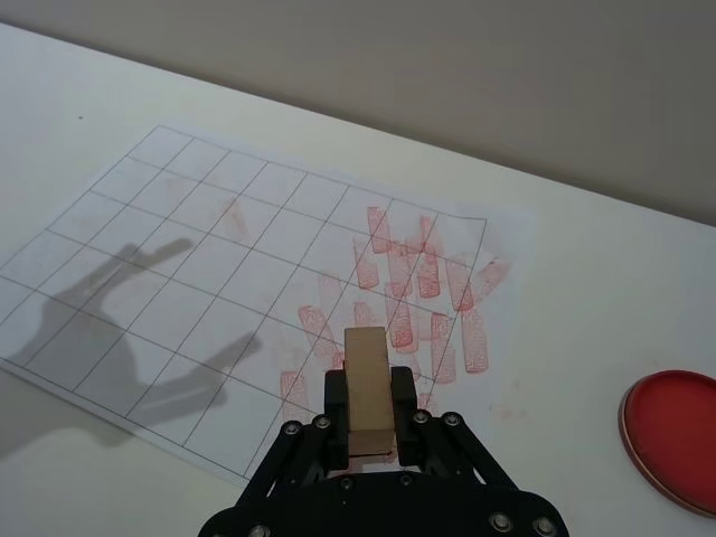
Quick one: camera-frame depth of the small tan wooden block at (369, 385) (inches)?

about 6.4 in

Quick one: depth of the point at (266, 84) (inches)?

about 14.8 in

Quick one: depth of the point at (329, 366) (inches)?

about 9.3 in

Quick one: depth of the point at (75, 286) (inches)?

about 10.3 in

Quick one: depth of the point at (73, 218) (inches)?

about 11.4 in

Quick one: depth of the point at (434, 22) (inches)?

about 11.5 in

